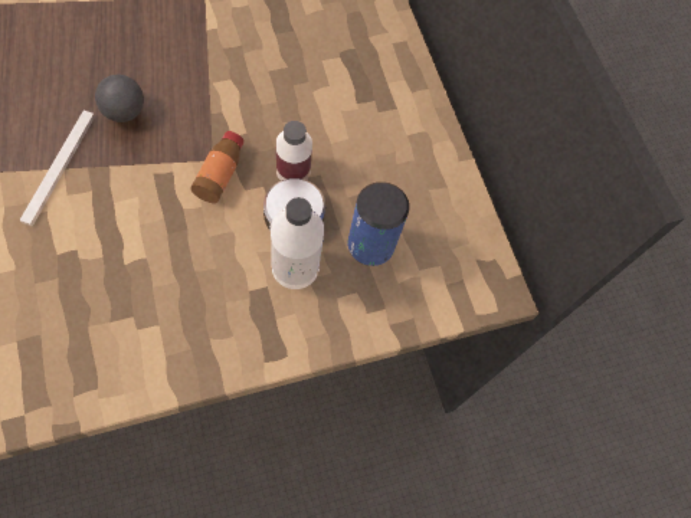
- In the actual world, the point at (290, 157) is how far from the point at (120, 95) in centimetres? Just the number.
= 25.5
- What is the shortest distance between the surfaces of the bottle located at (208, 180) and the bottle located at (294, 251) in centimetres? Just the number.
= 10.7
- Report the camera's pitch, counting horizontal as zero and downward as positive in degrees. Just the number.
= 66
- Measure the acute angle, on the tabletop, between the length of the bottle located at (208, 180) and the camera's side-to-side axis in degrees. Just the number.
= 70
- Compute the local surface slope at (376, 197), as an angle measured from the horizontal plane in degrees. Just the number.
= 0
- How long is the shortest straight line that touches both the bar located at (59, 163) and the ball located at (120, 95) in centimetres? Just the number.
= 1.6
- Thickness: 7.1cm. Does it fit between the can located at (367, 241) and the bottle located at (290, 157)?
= Yes
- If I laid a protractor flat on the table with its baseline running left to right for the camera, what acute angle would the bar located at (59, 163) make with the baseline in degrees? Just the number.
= 73
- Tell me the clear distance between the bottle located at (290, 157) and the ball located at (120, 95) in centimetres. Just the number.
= 20.7
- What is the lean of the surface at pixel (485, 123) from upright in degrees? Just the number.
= 0
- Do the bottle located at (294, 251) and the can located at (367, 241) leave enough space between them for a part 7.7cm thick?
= No
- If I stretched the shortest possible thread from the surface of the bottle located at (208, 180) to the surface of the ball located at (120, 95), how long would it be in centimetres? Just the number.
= 12.0
